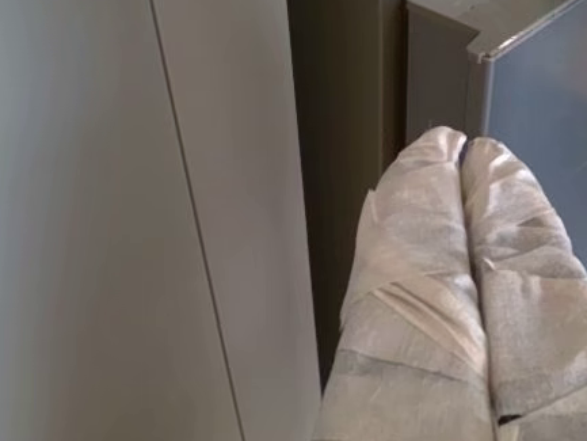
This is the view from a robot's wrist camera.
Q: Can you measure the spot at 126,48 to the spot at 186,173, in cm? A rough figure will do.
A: ~8 centimeters
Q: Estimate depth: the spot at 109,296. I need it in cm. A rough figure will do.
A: ~41 centimeters
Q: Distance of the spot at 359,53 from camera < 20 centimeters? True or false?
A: False
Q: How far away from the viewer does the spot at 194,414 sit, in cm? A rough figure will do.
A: ~51 centimeters
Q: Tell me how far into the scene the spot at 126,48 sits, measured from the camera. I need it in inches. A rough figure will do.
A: ~14 inches
